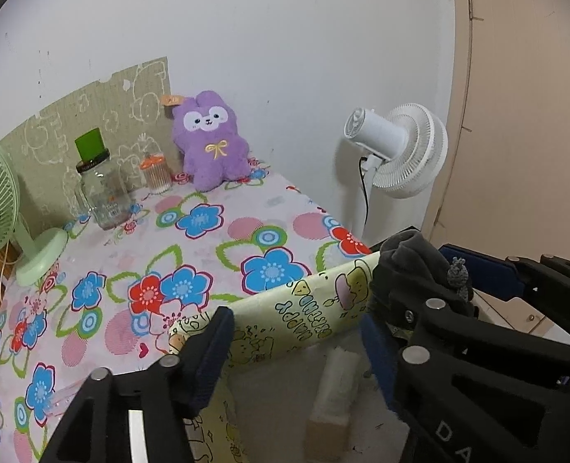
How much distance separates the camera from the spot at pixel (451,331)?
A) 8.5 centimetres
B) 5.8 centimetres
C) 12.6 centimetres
B
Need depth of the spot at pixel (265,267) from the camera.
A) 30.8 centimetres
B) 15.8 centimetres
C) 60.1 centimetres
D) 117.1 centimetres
A
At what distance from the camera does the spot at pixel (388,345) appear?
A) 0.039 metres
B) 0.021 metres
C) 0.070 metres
C
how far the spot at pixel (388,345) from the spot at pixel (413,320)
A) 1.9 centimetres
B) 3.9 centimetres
A
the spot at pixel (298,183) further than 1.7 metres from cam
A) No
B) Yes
A
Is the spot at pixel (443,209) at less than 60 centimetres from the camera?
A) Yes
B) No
B
